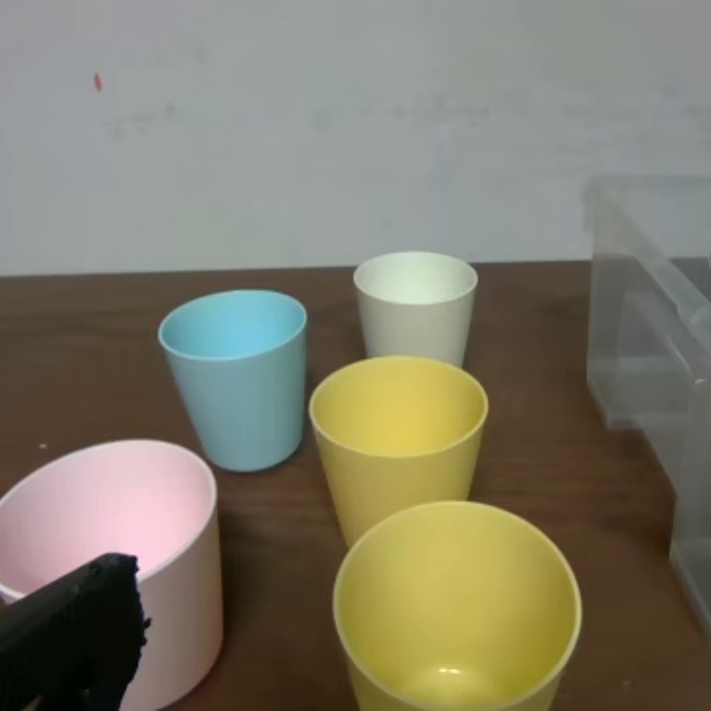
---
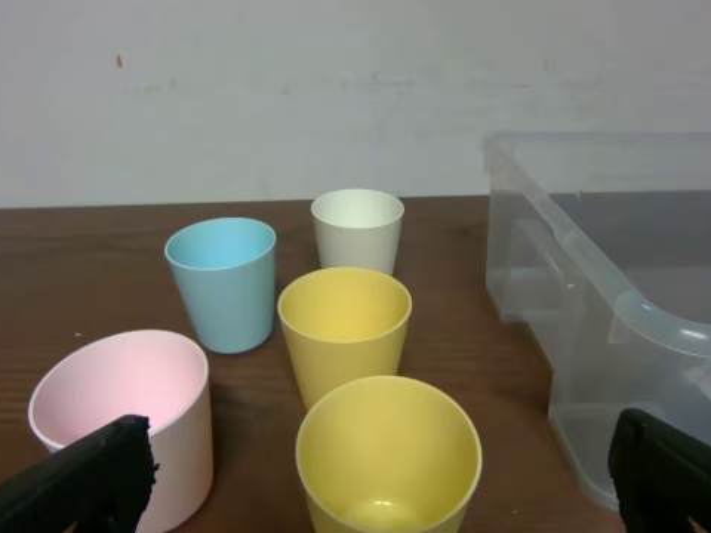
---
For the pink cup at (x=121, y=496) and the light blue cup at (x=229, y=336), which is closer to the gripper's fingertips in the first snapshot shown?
the pink cup
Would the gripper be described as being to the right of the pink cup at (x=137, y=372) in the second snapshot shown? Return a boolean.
true
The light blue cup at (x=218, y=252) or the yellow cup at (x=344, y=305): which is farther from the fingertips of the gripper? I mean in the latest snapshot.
the light blue cup
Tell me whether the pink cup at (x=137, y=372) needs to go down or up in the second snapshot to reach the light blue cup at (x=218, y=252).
up
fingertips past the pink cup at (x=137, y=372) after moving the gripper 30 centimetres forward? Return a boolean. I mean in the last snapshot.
true
